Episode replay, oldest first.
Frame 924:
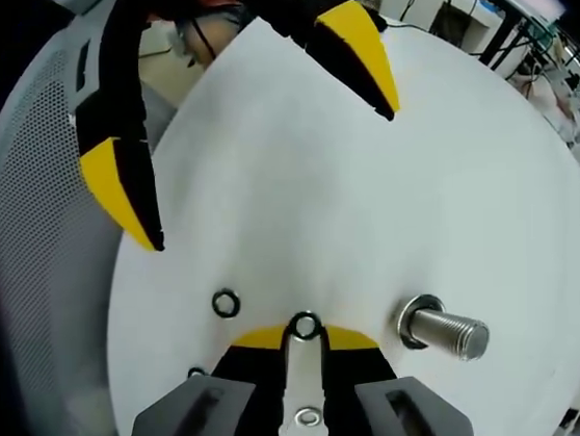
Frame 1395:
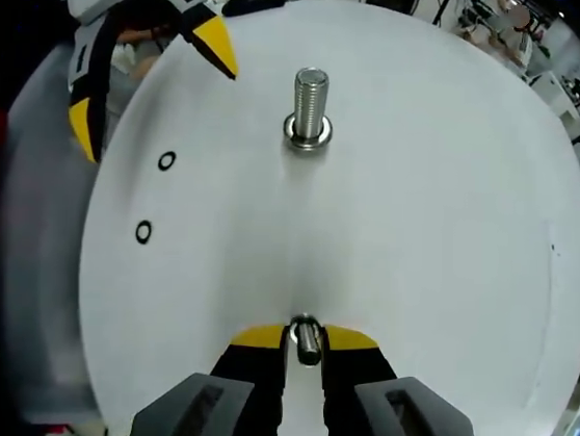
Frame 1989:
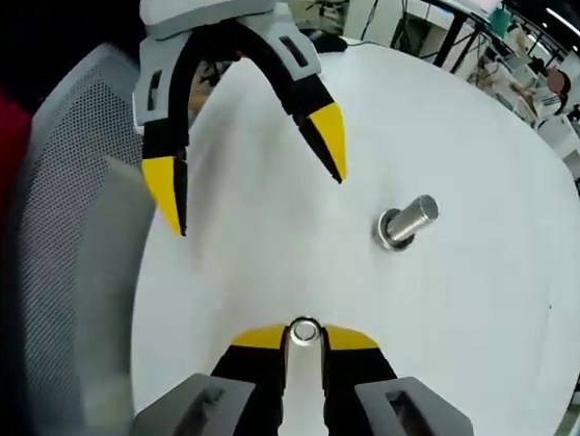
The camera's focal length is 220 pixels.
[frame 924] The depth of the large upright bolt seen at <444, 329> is 2.9 inches.
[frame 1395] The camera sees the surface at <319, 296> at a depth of 5.3 inches.
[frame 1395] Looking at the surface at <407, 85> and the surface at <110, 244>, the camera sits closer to the surface at <110, 244>.
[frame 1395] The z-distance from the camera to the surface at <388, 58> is 7.9 inches.
